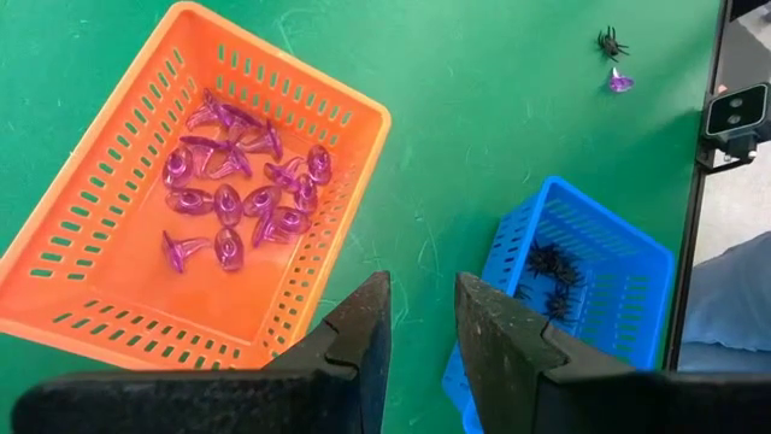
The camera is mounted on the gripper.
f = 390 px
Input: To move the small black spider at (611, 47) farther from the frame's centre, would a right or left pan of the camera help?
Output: left
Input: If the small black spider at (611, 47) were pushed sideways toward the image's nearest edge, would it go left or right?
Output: right
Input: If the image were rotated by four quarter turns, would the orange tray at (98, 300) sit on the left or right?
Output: left
